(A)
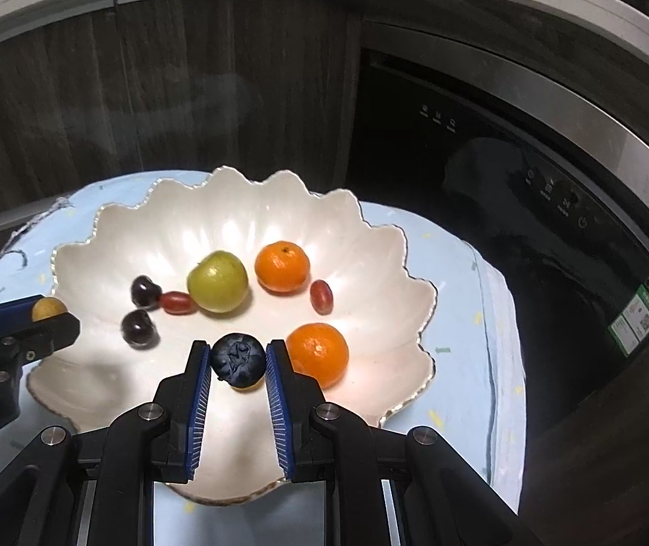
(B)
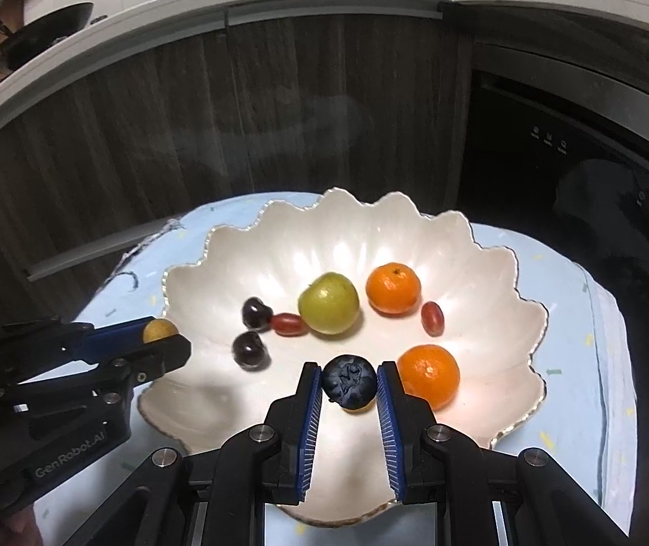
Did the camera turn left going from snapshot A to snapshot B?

yes

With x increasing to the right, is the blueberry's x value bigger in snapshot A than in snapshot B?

no

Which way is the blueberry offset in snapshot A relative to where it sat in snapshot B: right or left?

left

